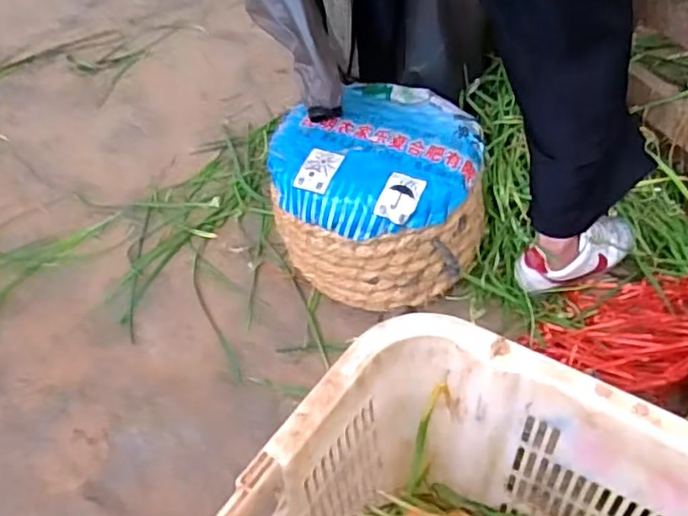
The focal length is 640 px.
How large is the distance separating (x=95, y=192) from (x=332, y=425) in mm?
883

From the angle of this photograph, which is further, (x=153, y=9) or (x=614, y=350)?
(x=153, y=9)

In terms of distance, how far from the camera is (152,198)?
119.9 centimetres

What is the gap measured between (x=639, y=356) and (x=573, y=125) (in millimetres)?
324

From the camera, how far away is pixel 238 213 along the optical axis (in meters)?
1.152

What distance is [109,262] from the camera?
3.590 ft

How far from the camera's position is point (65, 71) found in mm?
1538

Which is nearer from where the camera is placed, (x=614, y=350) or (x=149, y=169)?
(x=614, y=350)

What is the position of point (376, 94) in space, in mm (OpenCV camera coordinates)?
(48, -243, 954)

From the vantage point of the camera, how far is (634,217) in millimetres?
947

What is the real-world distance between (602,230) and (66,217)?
3.010ft

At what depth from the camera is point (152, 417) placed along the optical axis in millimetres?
894

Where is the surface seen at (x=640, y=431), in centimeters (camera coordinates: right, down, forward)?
(21.6, 12.6, 45.9)

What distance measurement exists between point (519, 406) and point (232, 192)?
0.789 metres

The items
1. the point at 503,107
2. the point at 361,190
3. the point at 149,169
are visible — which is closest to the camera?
the point at 361,190

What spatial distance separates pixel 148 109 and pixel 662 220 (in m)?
1.044

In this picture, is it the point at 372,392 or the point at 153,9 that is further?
the point at 153,9

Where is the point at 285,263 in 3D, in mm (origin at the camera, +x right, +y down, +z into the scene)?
(-95, 9, 1056)

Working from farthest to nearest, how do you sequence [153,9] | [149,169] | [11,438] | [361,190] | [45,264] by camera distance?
[153,9], [149,169], [45,264], [11,438], [361,190]

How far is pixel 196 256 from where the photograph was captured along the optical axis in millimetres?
1094

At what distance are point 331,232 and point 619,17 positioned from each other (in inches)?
17.41

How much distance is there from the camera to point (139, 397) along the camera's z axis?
0.924 meters

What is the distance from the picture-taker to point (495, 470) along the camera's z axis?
1.964 feet
